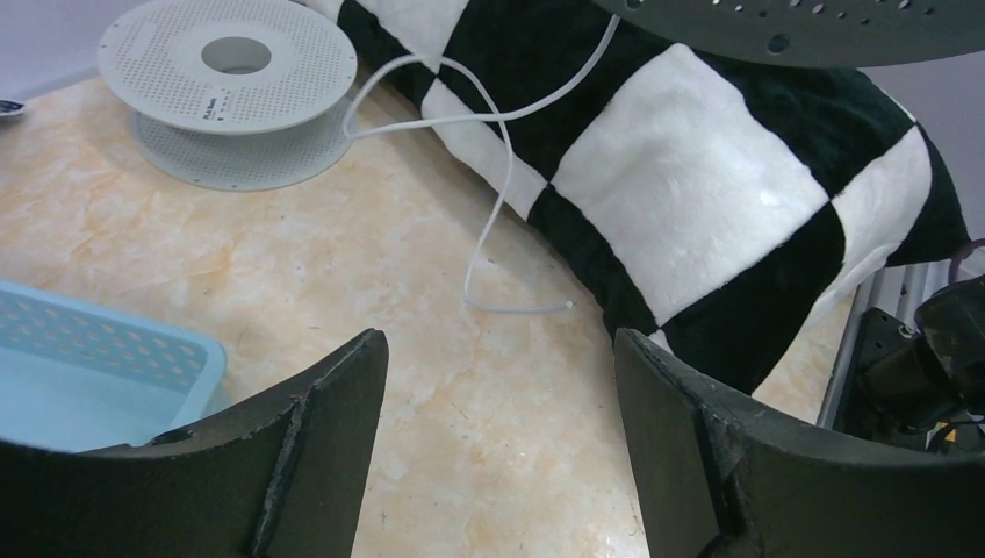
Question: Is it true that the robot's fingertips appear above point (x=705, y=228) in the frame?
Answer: no

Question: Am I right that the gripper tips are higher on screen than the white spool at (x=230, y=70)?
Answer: no

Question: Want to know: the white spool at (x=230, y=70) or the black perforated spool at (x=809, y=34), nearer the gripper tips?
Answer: black perforated spool

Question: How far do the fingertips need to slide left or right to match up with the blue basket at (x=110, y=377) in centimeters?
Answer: left 25.0

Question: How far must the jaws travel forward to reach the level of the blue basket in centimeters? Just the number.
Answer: 7.5

